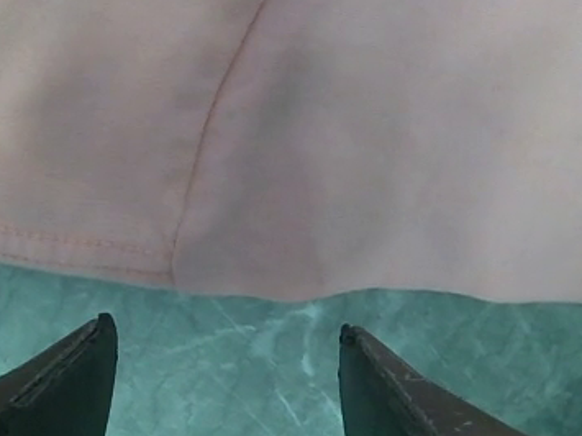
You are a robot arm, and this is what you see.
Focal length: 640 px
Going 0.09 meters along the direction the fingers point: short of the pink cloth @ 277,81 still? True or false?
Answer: false
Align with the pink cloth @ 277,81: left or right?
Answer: right
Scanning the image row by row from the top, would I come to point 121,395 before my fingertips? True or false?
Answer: false
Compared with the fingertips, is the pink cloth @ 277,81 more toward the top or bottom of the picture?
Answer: top
